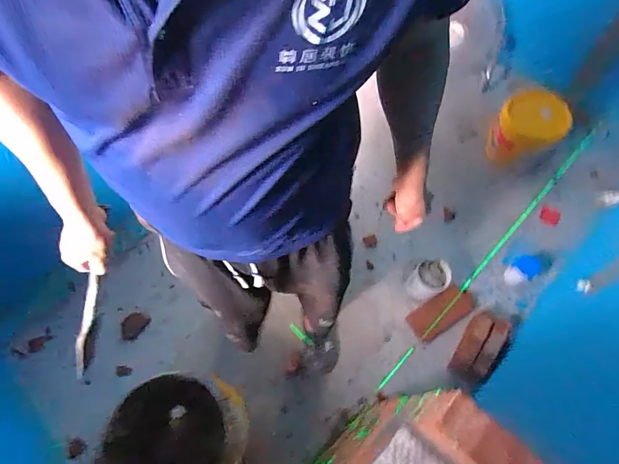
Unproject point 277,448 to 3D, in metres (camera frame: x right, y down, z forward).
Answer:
(-0.096, 0.660, 1.116)

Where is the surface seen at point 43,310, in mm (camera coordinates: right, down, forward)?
(-989, 293, 1363)

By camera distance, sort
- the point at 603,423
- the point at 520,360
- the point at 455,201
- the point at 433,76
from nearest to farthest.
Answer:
the point at 433,76, the point at 603,423, the point at 520,360, the point at 455,201

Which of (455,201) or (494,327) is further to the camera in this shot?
(455,201)

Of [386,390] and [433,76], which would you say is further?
[386,390]

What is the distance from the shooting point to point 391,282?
4.515 feet

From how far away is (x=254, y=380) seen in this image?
122.8 centimetres

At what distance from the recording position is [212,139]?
0.294 m

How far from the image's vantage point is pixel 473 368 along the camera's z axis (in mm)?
1151

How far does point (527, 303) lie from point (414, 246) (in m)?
0.430

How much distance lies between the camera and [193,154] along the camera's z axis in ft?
1.003

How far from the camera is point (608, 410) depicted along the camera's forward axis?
1094 millimetres

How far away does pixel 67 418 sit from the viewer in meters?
1.191

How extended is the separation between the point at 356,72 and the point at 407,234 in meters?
1.217

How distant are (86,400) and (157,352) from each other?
0.266 metres

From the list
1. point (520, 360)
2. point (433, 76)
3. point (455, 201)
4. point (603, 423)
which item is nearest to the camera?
point (433, 76)

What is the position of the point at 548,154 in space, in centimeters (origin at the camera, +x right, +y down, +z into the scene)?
(92.2, -30.0, 141.5)

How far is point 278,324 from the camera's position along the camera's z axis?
1.278 metres

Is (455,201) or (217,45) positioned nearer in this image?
(217,45)

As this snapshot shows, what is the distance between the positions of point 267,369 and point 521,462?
38.42 inches

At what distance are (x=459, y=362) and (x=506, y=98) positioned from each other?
1.046 meters

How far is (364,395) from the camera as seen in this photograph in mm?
1187

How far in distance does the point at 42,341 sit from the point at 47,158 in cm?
116.6
